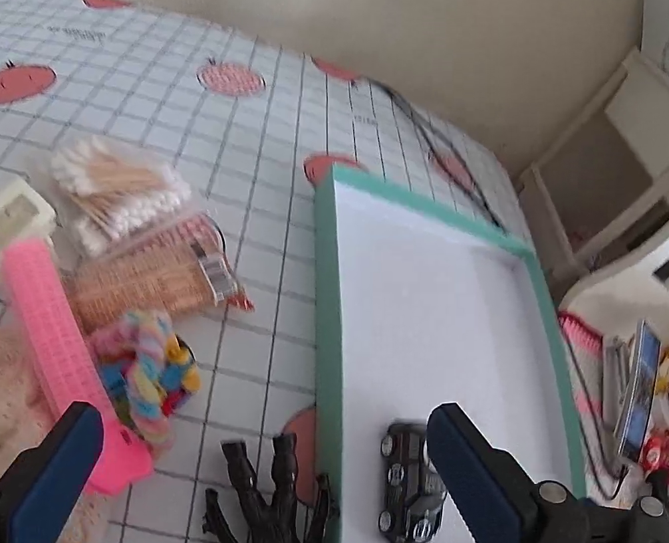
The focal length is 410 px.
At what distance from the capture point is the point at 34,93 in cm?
23.2

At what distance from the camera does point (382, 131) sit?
0.41 metres

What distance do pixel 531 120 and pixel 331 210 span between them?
0.41 meters

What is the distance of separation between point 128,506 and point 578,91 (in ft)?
2.14

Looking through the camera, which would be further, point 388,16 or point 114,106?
point 388,16

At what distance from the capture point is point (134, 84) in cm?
28.4

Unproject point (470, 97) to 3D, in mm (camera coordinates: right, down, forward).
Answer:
(190, -231, 493)

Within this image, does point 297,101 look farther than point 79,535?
Yes

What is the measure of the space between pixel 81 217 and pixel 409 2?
43.2 centimetres

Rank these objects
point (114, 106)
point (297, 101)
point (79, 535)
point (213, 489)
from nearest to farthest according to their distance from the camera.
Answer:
point (79, 535) → point (213, 489) → point (114, 106) → point (297, 101)

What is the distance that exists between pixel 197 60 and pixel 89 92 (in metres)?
0.12

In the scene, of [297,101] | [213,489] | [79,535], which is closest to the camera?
[79,535]

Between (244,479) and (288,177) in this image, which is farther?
(288,177)

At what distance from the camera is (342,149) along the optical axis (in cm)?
36.0

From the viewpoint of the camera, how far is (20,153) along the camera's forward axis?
0.20 metres

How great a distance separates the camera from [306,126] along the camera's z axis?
0.35 meters

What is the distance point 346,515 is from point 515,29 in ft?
1.76

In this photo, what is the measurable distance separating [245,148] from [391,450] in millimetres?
237

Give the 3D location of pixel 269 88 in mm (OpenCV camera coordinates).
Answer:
(-57, -178, 365)

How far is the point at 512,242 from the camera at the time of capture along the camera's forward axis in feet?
1.19

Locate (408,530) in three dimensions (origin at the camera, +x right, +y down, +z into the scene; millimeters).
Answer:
(47, 139, 188)

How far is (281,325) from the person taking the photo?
23.1 cm

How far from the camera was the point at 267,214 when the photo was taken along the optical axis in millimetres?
273
